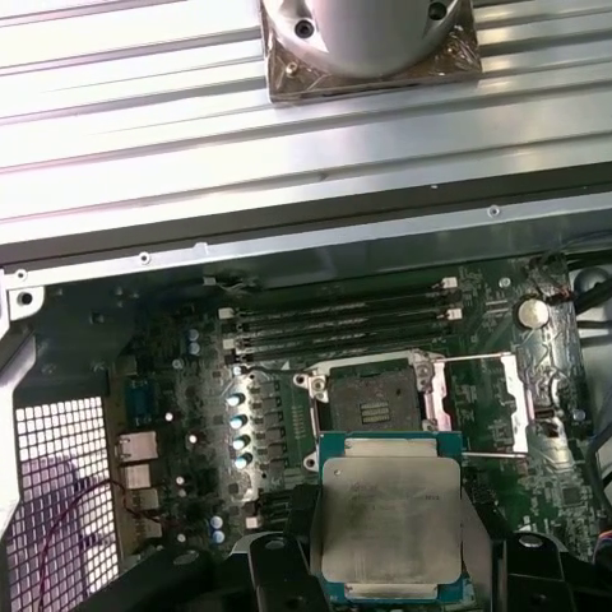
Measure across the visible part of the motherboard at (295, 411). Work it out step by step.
Actual size ~ 30.2 cm
Opposite edges: (128, 414), (586, 408)
Apparent size = sqrt((586 - 128)**2 + (414 - 408)**2) = 458 px
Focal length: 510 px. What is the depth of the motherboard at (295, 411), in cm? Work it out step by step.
Depth = focal length * actual size / apparent size = 510 * 30.2 / 458 = 33.6 cm
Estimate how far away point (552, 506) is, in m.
0.332
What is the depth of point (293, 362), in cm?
34.2
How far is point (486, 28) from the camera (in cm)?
38.0
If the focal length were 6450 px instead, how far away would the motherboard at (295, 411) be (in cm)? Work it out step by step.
Depth = focal length * actual size / apparent size = 6450 * 30.2 / 458 = 425.3 cm
